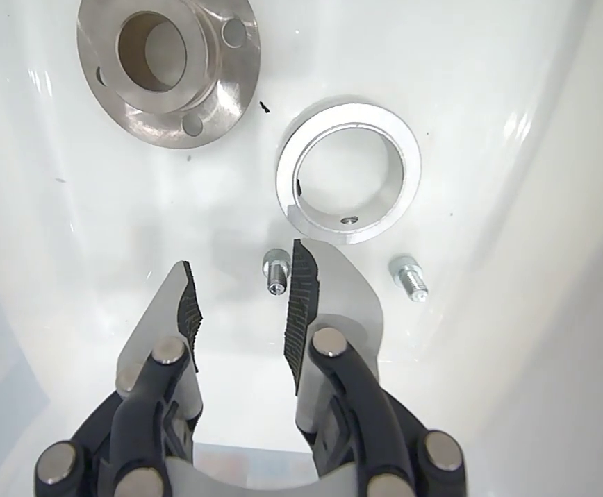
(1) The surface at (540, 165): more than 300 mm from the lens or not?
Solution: no
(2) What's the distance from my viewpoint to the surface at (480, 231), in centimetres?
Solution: ~14.4 cm
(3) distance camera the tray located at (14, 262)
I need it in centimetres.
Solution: ~13.9 cm
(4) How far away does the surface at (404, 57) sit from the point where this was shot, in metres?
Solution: ~0.111 m
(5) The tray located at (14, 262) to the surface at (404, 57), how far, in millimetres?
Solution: ~181 mm
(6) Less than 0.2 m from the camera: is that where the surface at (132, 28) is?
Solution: yes
